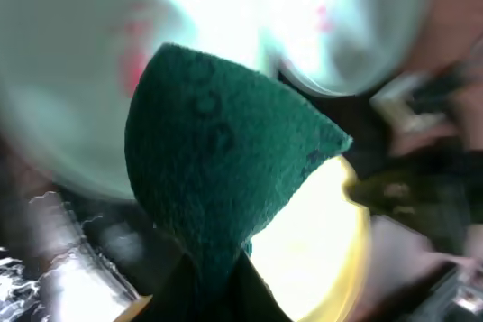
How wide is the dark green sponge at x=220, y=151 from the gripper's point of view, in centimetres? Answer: 5.5 centimetres
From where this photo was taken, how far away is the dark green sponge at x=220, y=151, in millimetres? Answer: 78 millimetres
